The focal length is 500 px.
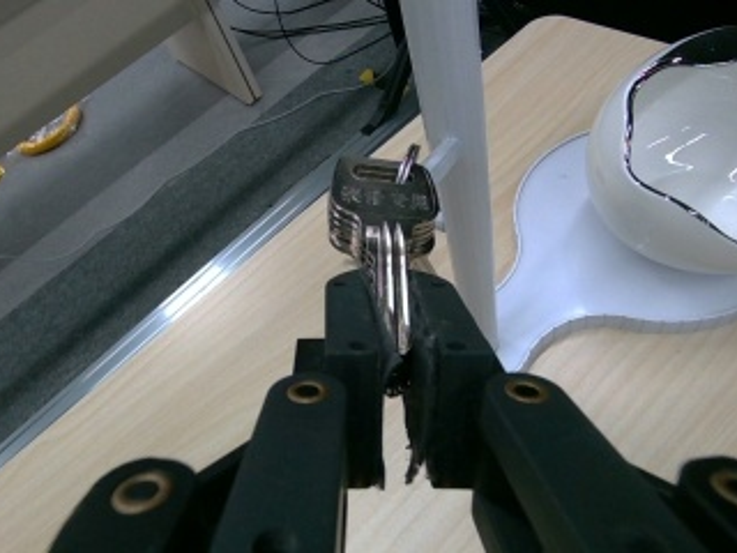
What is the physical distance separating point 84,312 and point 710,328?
121.6cm

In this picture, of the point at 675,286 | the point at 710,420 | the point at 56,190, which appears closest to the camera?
the point at 710,420

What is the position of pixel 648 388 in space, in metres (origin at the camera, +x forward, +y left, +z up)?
(0.296, -0.162, -0.065)

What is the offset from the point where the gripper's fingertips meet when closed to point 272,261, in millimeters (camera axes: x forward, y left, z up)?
(290, 82, 20)

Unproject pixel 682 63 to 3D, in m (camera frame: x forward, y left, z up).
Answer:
(0.271, -0.166, 0.113)

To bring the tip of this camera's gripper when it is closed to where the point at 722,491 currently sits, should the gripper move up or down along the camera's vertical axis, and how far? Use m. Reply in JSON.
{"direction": "down", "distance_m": 0.017}

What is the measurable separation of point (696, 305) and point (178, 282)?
104.5cm

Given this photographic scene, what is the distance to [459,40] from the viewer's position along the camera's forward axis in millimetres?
140

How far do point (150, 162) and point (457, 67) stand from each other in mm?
1413

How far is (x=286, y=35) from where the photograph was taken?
155.9 cm

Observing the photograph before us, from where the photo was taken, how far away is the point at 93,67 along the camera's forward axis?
110.4 cm

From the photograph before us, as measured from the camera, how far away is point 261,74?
1477 mm

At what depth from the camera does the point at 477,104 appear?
15.9 centimetres

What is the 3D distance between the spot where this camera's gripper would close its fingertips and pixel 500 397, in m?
0.046

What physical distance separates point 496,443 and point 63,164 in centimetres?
172.9

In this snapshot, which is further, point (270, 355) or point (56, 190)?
point (56, 190)

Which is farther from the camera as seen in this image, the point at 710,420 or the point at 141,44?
the point at 141,44

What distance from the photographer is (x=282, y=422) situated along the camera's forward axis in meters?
0.064

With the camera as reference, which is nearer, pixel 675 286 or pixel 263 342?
pixel 675 286

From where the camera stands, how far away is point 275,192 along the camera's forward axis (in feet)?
3.986

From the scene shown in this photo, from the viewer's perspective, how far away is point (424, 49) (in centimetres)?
14.3

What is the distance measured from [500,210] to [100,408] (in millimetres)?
338

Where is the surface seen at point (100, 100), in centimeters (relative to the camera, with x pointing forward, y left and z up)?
(161.4, 89.3, 58.6)

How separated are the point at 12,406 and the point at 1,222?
24.65 inches

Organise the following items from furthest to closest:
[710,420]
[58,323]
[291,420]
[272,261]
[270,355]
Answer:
1. [58,323]
2. [272,261]
3. [270,355]
4. [710,420]
5. [291,420]

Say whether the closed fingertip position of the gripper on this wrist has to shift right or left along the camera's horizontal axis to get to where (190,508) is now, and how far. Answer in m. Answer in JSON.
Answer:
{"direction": "left", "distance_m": 0.025}

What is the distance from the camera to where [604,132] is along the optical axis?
285 millimetres
